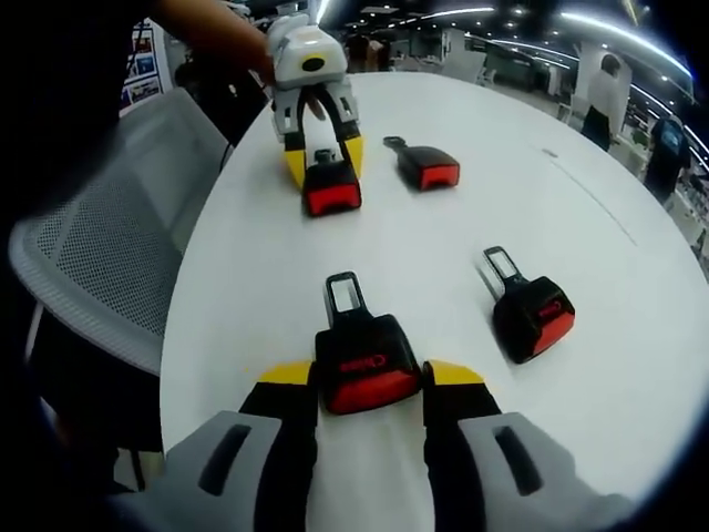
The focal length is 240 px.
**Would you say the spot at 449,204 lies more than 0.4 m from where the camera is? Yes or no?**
No.

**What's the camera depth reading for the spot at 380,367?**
0.104 m.

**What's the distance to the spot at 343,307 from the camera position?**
0.152 m.

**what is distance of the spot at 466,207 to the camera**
0.226 m.

